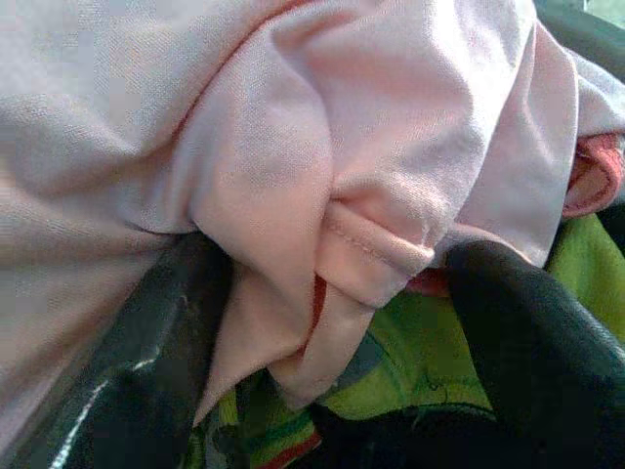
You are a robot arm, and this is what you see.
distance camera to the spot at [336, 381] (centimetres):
9
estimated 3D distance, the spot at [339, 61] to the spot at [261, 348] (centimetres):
6
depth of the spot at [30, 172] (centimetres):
7
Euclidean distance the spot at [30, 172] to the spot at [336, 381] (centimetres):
7
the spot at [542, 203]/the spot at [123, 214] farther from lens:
spot at [542, 203]
